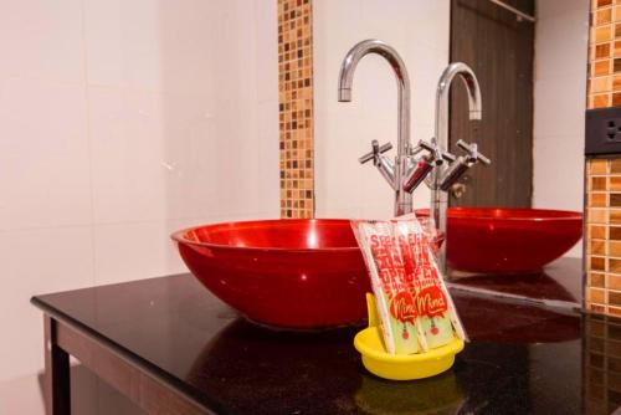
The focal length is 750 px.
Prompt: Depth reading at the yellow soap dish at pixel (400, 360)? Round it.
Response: 90 cm

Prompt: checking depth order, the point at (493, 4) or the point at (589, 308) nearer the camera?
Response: The point at (589, 308)

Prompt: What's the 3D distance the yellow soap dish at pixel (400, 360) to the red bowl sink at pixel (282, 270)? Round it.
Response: 21 cm

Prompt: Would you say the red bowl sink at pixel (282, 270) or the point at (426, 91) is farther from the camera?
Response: The point at (426, 91)

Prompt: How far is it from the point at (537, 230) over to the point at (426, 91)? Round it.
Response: 36 cm

